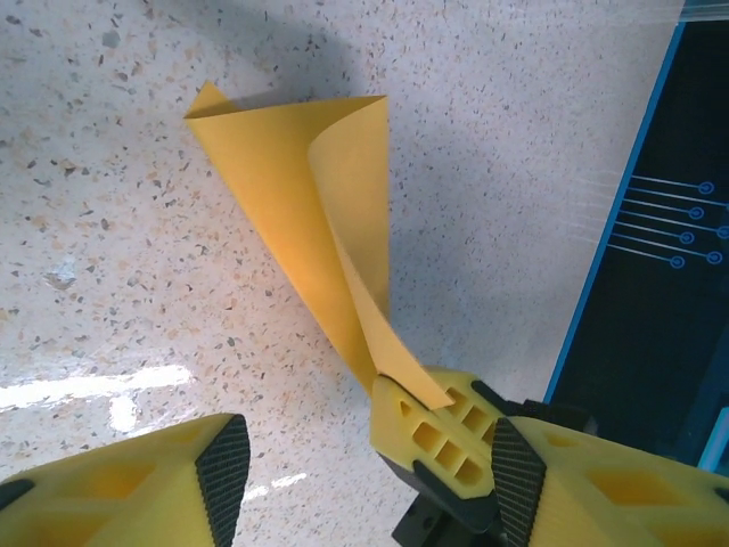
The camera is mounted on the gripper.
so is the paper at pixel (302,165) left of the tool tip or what yes
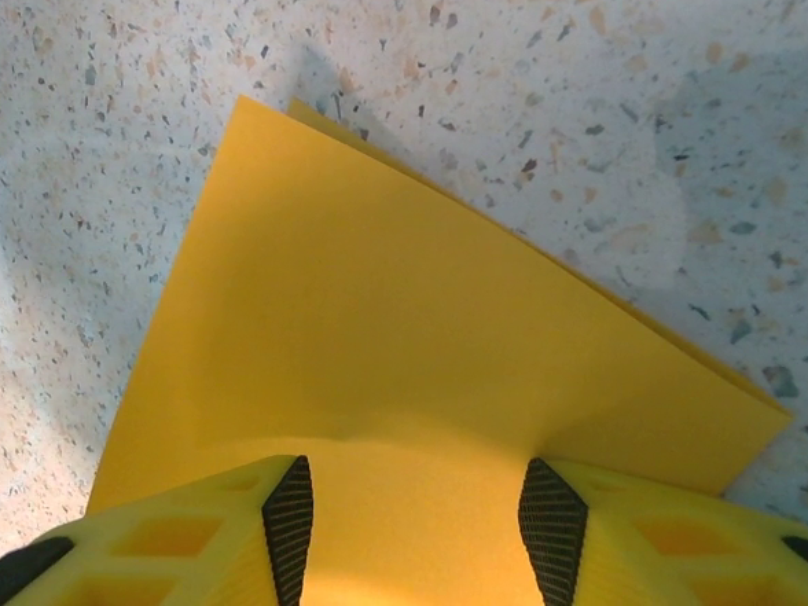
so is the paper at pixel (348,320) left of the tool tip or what yes
